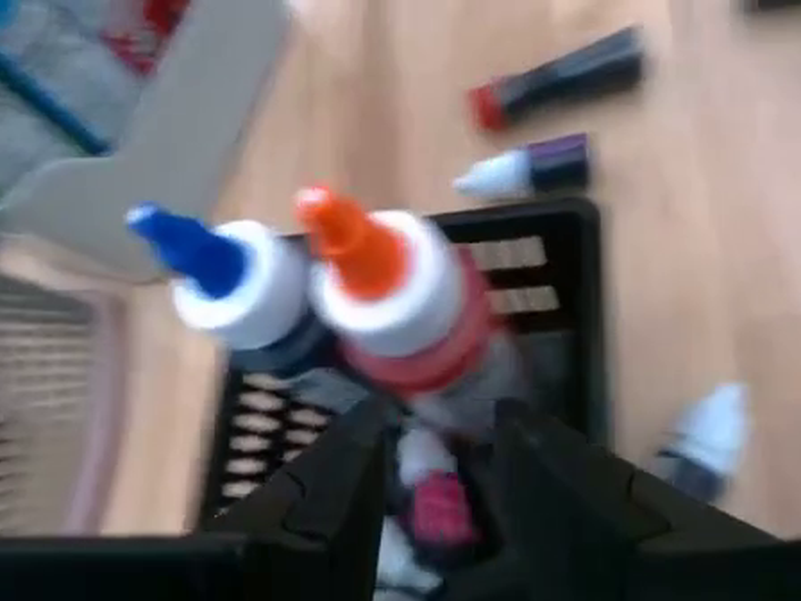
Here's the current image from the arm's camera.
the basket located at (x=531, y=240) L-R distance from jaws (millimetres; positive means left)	-28
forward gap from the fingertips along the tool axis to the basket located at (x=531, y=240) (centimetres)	6.2
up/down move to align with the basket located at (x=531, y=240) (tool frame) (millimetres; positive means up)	23
